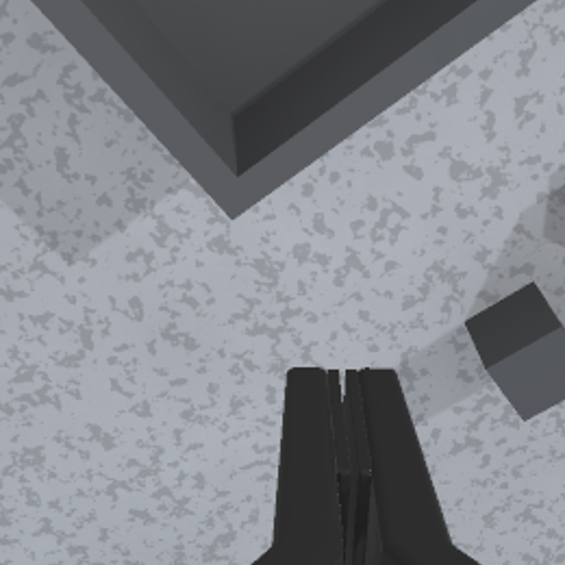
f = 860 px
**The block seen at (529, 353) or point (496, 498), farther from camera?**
point (496, 498)

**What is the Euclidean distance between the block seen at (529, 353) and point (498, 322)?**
~0.015 meters

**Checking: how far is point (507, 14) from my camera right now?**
~0.166 meters

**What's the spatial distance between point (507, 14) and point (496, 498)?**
~0.177 meters

